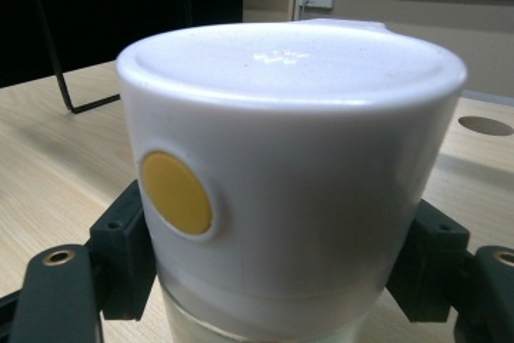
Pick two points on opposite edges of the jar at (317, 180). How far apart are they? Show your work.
Real size ≈ 5.3 cm
Edges: (140, 188), (426, 176)
Apparent size = √((426 − 140)² + (188 − 176)²) = 286 px
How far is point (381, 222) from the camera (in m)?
0.055
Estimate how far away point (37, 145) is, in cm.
28.6
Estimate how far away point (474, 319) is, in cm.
6.0
